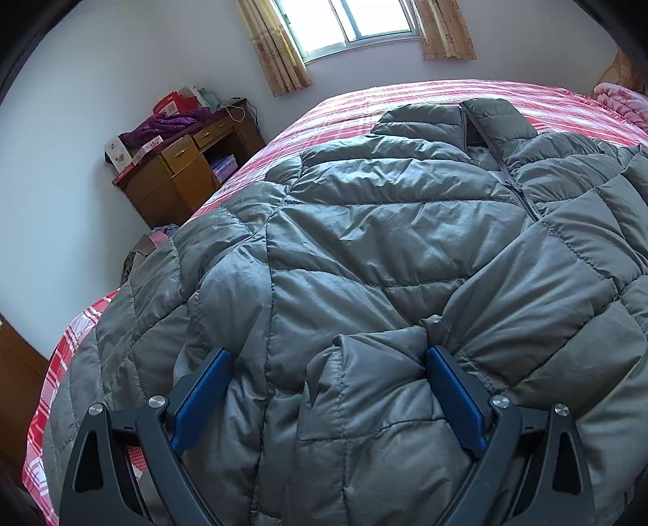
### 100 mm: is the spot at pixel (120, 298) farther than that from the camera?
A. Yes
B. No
A. Yes

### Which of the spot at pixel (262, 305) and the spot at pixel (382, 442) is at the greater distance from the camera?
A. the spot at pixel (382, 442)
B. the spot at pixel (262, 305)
B. the spot at pixel (262, 305)

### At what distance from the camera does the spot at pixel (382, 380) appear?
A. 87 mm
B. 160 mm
A. 87 mm

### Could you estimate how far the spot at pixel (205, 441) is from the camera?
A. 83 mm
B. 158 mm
A. 83 mm

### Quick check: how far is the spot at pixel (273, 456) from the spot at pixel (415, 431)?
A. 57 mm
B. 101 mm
A. 57 mm

